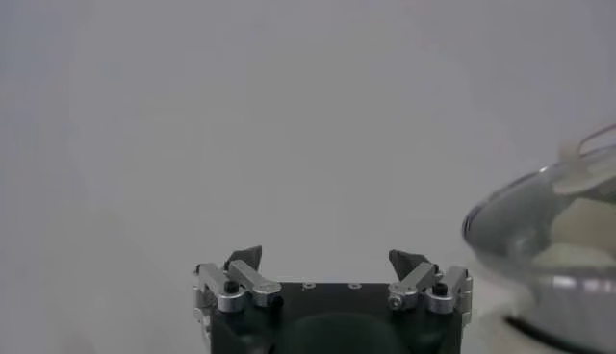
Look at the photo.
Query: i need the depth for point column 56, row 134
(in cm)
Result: 57.6
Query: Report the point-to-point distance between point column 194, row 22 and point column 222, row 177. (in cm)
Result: 28.6
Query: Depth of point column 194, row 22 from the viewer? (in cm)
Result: 57.3
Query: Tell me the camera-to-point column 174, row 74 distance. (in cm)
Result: 57.5
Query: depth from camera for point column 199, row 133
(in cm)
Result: 57.9
